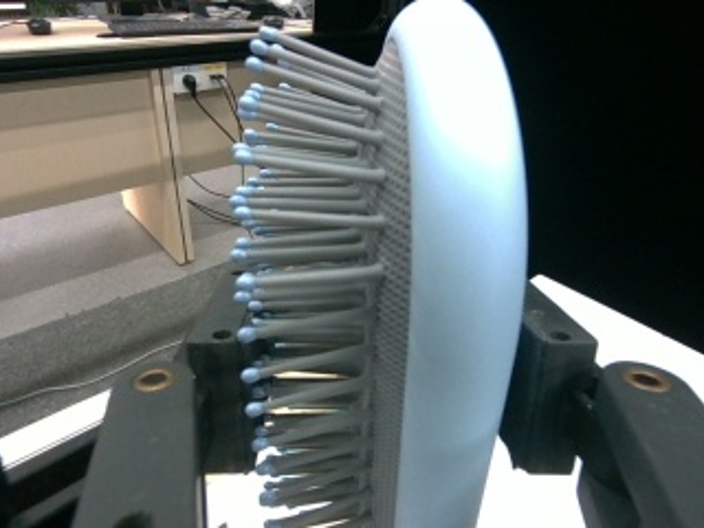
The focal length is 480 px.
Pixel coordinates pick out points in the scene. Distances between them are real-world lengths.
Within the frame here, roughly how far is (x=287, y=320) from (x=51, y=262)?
6.242ft

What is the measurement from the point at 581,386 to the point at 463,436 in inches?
0.94

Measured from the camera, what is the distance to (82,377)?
1.228 meters

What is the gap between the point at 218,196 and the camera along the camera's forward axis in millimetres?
2121

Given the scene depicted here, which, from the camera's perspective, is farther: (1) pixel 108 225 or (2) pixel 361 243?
(1) pixel 108 225

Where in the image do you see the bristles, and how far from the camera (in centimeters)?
(304,273), 8.1 centimeters

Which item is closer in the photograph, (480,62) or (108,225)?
(480,62)

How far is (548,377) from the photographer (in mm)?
79

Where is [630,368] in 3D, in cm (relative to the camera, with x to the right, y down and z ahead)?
(4.3, 1.6, 7.5)

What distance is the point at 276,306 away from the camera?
0.279 feet

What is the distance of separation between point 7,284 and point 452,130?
1880 mm

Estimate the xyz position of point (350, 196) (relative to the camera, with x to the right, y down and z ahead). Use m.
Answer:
(0.000, -0.012, 0.087)

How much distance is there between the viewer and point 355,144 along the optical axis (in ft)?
0.288

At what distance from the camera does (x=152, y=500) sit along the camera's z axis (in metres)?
0.050

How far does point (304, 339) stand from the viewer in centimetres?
8.6

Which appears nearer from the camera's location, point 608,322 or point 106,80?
point 608,322

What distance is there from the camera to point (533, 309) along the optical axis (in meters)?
0.088

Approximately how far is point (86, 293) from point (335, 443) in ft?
5.497
